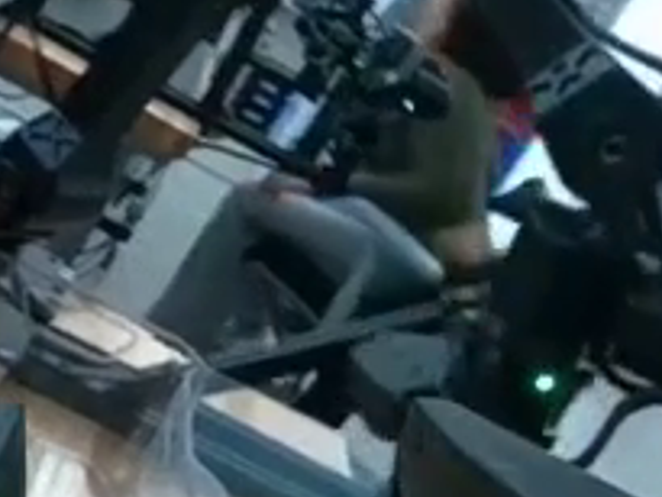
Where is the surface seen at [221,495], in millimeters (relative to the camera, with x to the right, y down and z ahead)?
(-84, 186, 782)

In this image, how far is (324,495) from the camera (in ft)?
2.75

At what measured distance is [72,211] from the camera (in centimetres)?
70.7

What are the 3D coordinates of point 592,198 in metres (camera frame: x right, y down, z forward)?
(0.125, -0.024, 0.549)

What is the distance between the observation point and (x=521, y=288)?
1.871ft

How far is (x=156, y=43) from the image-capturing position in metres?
0.67

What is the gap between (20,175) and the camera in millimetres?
695

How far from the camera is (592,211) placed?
552 mm

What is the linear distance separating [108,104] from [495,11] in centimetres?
26.0

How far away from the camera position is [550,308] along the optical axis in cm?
56.3

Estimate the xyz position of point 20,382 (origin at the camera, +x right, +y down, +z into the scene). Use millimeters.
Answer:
(-230, 100, 750)

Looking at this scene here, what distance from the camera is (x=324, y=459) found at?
89.4cm

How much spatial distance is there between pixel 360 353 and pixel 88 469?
0.741 ft

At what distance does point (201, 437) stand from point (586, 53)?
1.369ft

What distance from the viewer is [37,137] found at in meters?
0.70
